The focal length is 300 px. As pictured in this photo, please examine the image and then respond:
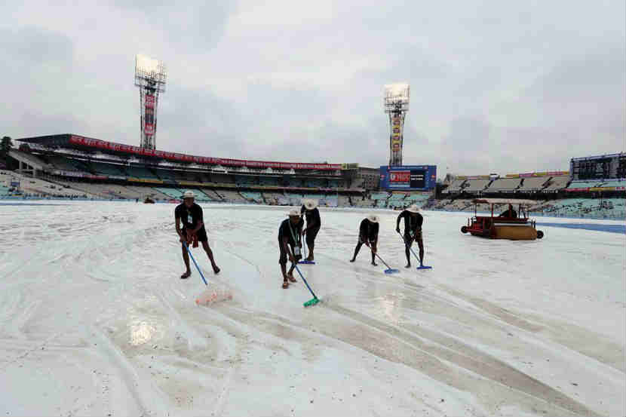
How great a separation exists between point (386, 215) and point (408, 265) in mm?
26479

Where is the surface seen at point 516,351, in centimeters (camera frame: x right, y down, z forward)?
(217, 153, 318)

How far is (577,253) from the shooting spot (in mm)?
9367

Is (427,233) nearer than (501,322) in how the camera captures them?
No

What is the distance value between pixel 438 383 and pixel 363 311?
1.67 metres

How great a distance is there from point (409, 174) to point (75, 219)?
63370mm

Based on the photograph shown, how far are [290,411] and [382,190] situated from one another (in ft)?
249

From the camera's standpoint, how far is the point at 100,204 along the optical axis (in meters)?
36.8

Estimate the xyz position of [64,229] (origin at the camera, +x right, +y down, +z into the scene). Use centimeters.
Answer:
(-976, 83, 1170)

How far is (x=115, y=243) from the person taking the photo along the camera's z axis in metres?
8.95

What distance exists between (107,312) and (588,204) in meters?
59.9

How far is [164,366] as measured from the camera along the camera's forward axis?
2750 mm

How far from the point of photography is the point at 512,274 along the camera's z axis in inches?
259

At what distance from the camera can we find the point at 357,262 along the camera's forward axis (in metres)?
7.57

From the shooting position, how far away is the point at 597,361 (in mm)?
3039

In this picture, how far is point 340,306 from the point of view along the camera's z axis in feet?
14.5

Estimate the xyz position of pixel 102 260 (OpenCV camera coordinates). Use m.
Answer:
(-4.83, 1.19, 6.83)

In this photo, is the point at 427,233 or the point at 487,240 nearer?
the point at 487,240

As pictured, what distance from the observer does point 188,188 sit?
7044cm

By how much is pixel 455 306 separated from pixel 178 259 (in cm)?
611

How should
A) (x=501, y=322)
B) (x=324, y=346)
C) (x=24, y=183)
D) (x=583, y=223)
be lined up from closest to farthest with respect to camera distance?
(x=324, y=346)
(x=501, y=322)
(x=583, y=223)
(x=24, y=183)

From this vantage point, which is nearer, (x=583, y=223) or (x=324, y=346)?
(x=324, y=346)

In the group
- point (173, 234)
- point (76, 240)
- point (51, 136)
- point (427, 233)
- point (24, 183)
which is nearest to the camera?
point (76, 240)
